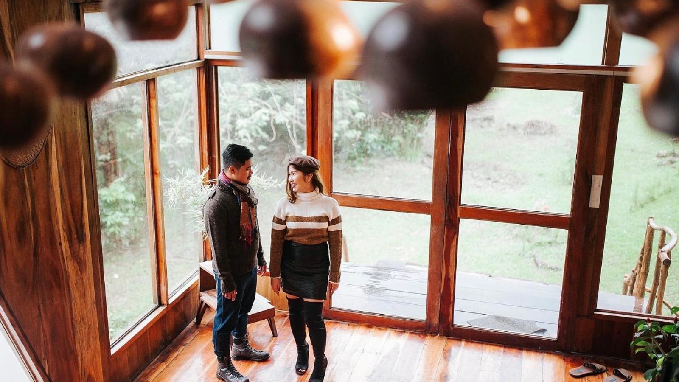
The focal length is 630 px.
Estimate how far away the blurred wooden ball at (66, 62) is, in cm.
81.4
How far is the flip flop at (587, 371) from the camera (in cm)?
405.5
